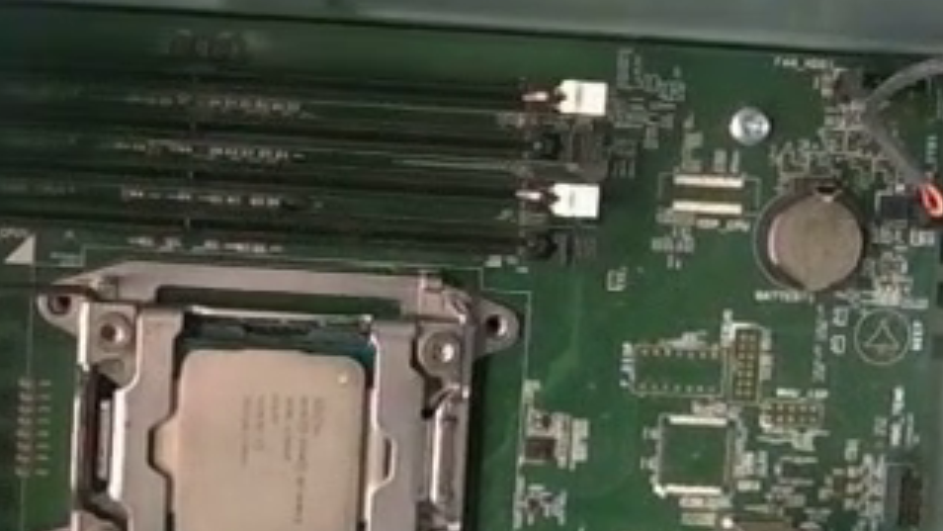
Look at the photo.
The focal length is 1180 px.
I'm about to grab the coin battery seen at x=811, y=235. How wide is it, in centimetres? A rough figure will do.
2 centimetres.
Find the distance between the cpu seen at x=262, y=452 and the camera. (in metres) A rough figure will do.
0.25 metres.
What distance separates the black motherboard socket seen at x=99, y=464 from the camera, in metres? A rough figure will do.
0.25 metres.
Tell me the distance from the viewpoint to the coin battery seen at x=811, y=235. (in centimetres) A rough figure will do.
25 centimetres.
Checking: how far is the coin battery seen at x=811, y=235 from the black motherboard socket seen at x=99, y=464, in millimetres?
161 millimetres.
